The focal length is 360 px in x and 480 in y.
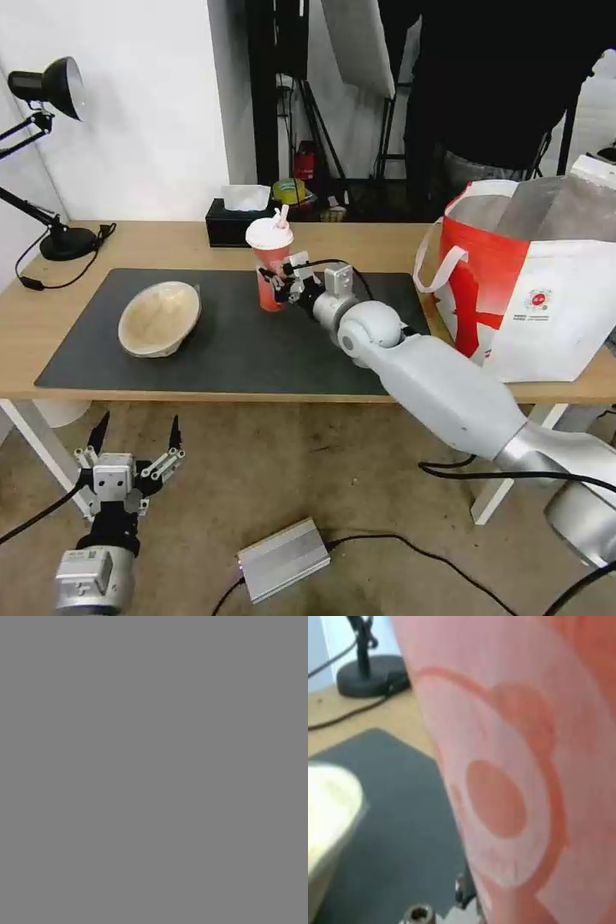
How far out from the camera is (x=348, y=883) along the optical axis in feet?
1.090

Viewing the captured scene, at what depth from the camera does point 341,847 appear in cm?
25.2

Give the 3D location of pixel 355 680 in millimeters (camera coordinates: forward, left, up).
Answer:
(680, 191, 121)

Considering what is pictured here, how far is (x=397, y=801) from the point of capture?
42.1cm

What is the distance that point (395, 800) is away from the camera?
1.384 ft

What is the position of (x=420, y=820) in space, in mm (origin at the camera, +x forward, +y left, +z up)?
(392, 44, -42)

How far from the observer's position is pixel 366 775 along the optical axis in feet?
1.537

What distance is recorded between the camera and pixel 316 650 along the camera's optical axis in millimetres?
1108

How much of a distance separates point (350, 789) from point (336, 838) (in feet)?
0.176

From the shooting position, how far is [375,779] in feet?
1.511

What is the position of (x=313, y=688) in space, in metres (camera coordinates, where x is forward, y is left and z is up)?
(1.115, 0.438, 0.178)

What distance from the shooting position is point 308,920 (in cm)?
26.8

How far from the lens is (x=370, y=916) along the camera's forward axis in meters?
0.302
